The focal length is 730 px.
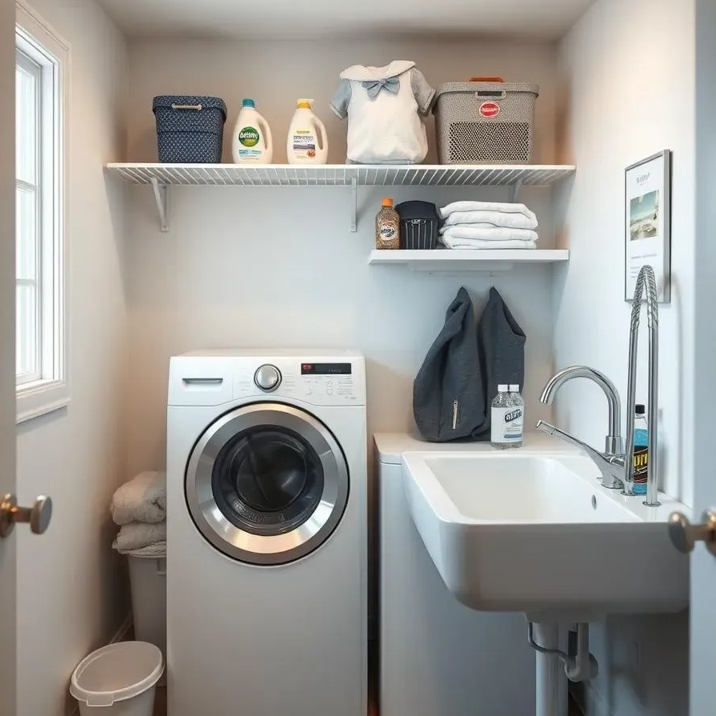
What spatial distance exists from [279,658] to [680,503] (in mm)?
1299

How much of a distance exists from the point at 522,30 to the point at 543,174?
1.78 ft

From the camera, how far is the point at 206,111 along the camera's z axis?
245 cm

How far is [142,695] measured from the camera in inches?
85.8

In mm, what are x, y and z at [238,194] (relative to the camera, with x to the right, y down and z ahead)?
(-449, -615, 2743)

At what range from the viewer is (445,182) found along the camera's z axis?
2.67 meters

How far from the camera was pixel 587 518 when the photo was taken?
6.44 feet

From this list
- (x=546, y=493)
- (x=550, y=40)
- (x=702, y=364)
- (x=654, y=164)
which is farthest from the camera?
(x=550, y=40)

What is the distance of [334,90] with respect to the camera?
2748mm

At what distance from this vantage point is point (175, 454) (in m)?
2.29

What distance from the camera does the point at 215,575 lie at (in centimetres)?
230

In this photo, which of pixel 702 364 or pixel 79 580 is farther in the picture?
pixel 79 580

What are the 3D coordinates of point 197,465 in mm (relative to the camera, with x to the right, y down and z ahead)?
(-500, 334, 2284)

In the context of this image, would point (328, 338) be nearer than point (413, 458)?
No

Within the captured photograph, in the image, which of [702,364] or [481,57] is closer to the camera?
[702,364]

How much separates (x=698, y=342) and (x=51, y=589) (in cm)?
180

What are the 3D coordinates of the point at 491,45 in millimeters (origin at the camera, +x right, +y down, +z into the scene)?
(504, -1180, 2744)

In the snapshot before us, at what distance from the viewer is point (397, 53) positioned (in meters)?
2.73

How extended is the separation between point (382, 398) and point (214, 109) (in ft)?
3.91

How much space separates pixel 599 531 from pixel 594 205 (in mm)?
1196

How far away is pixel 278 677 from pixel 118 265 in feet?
4.92

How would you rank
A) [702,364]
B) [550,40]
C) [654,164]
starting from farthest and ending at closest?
1. [550,40]
2. [654,164]
3. [702,364]

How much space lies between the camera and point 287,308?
9.10 ft
